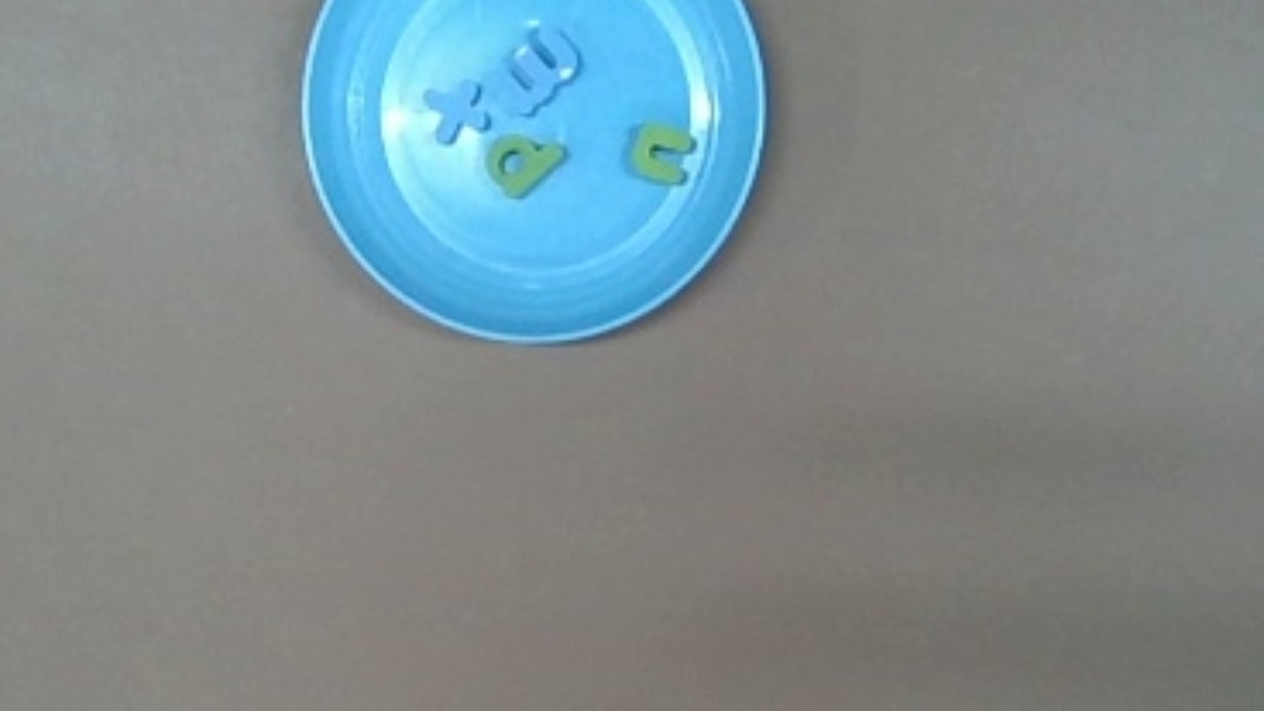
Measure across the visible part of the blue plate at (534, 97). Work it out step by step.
True size ~ 19.9 cm
Edges: (303, 106), (764, 106)
Apparent size = 764 - 303 = 461 px
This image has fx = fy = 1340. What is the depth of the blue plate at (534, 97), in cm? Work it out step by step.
Distance = focal length * true size / apparent size = 1340 * 19.9 / 461 = 57.8 cm
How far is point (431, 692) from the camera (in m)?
0.642
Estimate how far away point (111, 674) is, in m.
0.646
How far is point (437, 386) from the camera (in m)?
0.618
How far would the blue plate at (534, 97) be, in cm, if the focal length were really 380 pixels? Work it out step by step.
Distance = focal length * true size / apparent size = 380 * 19.9 / 461 = 16.4 cm
